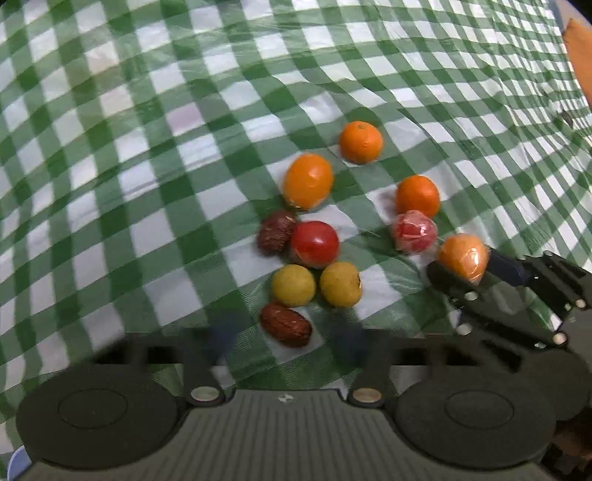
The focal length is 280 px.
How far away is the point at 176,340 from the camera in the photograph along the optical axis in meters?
0.086

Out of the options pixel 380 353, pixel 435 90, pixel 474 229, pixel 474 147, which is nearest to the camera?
pixel 380 353

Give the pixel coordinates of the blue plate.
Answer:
(14, 462)

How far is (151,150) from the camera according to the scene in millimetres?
224

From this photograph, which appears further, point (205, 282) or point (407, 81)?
point (407, 81)

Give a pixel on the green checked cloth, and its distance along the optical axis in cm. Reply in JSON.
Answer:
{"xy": [147, 147], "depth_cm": 22.6}

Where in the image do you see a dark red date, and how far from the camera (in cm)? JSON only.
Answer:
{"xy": [285, 326], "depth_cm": 15.3}

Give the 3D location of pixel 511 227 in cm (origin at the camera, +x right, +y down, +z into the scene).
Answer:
(20.4, -1.7, 18.9)

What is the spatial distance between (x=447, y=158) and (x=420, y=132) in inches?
1.38

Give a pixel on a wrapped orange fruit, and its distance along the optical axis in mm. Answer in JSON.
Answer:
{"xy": [308, 181], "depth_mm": 181}

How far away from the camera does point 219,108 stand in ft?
0.787

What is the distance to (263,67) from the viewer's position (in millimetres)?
253

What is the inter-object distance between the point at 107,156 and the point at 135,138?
0.035m

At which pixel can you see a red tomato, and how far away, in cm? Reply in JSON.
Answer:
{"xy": [315, 244], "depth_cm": 16.5}

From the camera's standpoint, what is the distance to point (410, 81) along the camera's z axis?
0.265 m

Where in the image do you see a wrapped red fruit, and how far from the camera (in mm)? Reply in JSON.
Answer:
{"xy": [414, 231], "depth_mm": 168}

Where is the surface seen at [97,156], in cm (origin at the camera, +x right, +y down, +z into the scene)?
(-19.2, -9.1, 21.9)

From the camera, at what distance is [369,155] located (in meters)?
0.209

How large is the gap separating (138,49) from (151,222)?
0.643 feet

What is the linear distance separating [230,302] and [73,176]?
218 mm

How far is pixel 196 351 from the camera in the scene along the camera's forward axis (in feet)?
0.260

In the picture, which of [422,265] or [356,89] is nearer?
[422,265]

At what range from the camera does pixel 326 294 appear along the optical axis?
0.161m
